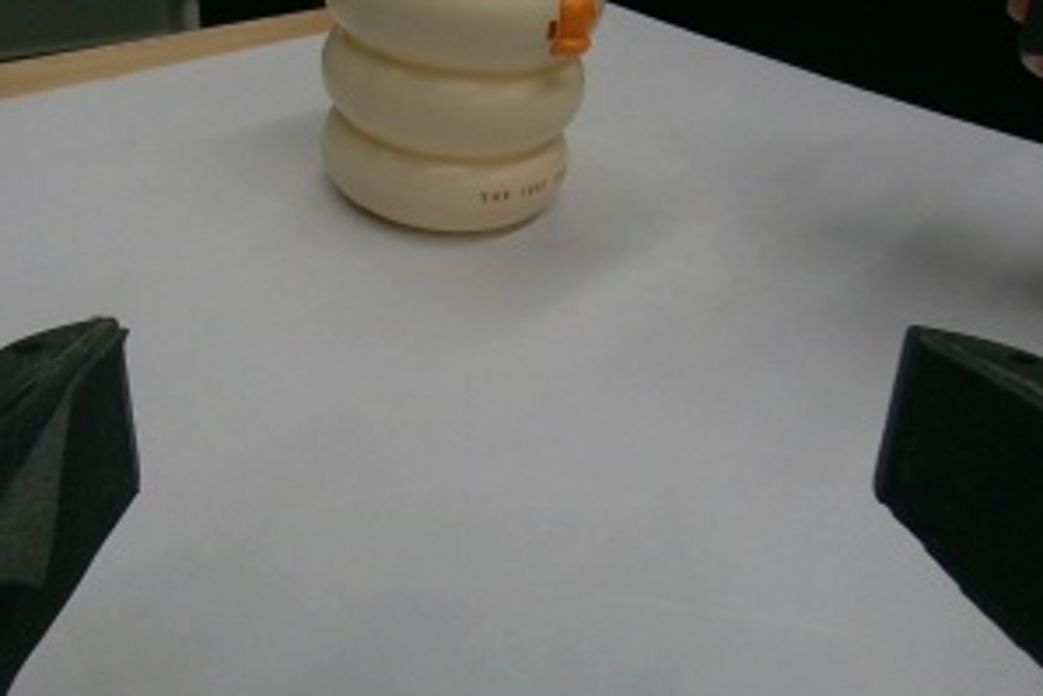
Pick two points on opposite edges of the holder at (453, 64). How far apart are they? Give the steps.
Actual span: about 9.6 cm
Edge pixels: (323, 45), (579, 100)
Apparent span = sqrt((579 - 323)^2 + (100 - 45)^2) = 262 px
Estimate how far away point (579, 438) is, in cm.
21.8
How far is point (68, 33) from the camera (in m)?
1.578
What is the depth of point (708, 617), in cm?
17.6
